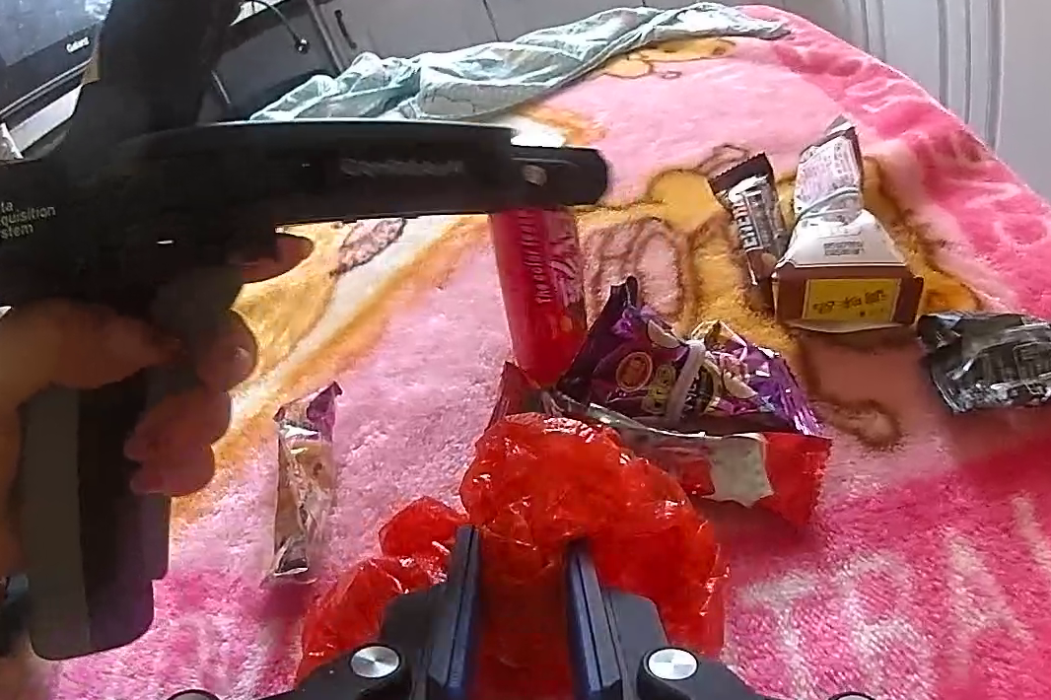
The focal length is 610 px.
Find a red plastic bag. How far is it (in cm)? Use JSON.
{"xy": [545, 481], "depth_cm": 12.6}
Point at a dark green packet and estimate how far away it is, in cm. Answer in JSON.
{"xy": [983, 361], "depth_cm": 16.5}
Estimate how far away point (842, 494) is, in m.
0.166
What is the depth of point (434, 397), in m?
0.250
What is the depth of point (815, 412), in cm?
18.9
